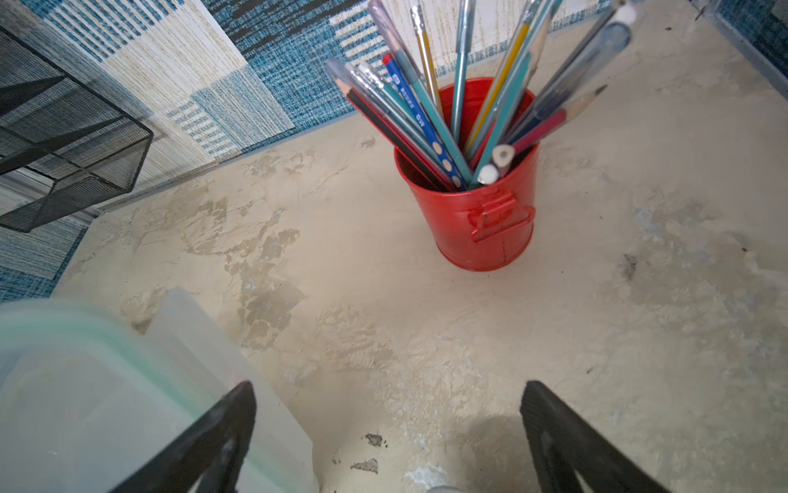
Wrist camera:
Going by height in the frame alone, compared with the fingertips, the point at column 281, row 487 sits lower.
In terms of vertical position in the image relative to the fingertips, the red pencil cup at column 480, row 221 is further up.
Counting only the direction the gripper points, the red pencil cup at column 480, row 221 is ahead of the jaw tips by 4.0 in.
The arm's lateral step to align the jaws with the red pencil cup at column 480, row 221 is 2.2 in right.
